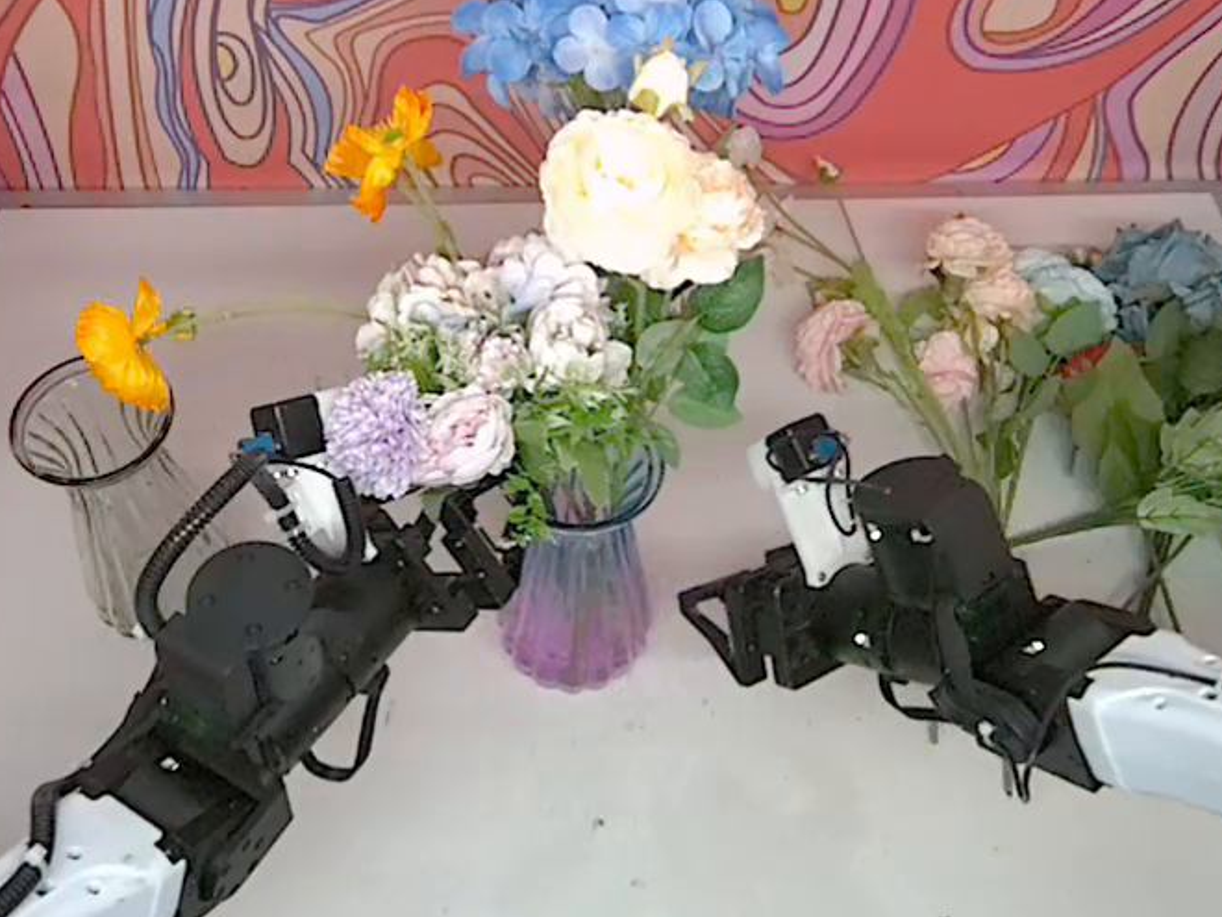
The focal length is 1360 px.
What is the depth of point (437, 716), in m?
0.924
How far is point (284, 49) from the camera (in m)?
1.164
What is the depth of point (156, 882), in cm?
56.7
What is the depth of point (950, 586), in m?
0.681
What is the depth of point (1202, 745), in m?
0.568
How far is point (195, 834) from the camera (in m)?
0.588
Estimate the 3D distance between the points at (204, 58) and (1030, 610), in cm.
81.6
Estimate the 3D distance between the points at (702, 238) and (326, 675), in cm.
28.5
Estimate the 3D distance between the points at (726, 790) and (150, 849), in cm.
43.4
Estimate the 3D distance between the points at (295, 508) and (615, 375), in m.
0.180
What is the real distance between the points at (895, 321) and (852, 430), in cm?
10.7
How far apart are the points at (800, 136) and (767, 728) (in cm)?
55.9
